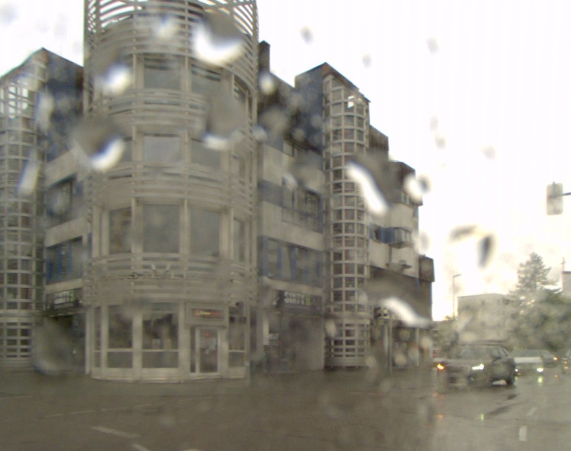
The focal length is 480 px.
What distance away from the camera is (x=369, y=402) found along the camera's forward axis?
11905 millimetres

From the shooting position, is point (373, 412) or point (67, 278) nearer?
point (373, 412)

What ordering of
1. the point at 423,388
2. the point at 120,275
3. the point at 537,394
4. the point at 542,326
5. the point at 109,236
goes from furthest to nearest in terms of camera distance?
the point at 542,326
the point at 109,236
the point at 120,275
the point at 423,388
the point at 537,394

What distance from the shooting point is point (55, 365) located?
26.5m

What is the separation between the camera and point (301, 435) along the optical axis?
8092mm

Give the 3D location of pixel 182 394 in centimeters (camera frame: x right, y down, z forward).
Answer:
(-343, 548, 1512)

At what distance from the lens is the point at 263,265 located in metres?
24.9

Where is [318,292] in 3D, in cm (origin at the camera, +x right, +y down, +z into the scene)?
(187, 377, 2710)

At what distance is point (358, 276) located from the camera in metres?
27.8

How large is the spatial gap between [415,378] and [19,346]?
20845 millimetres

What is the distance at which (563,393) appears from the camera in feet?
42.8

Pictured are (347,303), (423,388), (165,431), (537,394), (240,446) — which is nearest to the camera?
(240,446)

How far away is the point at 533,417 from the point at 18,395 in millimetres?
15319

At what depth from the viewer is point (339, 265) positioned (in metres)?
32.9

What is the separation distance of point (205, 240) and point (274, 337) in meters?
6.35

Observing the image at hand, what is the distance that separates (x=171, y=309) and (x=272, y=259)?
7.61 metres

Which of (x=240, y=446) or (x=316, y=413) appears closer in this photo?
(x=240, y=446)

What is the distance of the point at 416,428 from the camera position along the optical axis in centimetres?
817

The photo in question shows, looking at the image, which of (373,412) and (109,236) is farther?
(109,236)

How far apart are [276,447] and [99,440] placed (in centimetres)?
324

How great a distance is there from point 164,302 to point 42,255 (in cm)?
1258

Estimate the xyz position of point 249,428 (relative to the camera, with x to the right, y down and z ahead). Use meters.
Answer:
(-0.73, 3.94, 8.88)

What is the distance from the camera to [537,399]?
1180cm
